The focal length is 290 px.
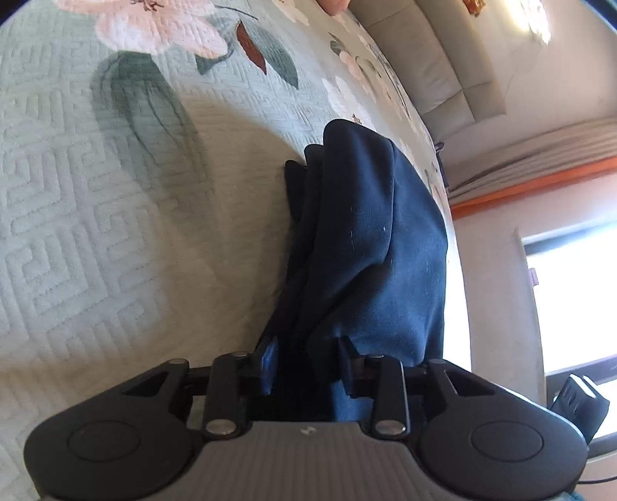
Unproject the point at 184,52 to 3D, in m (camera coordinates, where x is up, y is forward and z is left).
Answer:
(0.175, 0.161, 0.099)

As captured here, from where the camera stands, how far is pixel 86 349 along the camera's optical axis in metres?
0.09

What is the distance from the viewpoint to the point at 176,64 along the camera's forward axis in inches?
6.13

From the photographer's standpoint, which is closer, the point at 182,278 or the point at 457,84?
the point at 182,278

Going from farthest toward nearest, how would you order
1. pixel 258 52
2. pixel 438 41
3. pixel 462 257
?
pixel 462 257, pixel 438 41, pixel 258 52

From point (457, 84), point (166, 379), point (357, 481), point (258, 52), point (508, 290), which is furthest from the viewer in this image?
point (508, 290)

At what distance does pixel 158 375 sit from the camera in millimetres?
82

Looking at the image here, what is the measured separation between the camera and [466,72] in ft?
3.96

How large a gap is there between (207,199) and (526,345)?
1.88 metres

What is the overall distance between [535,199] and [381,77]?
1.55m

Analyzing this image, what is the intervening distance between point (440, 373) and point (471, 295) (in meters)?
1.92

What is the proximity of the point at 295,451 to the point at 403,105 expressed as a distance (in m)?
1.29

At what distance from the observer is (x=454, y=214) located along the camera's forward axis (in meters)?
1.93

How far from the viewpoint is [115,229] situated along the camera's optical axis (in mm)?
114

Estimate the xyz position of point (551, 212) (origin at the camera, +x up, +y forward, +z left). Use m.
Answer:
(0.424, 1.452, -1.710)

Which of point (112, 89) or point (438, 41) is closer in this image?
point (112, 89)

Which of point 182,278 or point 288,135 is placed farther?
point 288,135

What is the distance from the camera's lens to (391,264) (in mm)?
195

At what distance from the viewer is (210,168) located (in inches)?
6.73

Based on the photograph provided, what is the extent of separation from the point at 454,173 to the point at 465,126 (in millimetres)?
493

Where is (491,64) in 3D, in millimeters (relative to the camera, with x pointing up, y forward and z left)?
(1276, 1127, -1119)

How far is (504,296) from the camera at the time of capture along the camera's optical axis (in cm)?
153.6

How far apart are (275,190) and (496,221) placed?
2060 mm
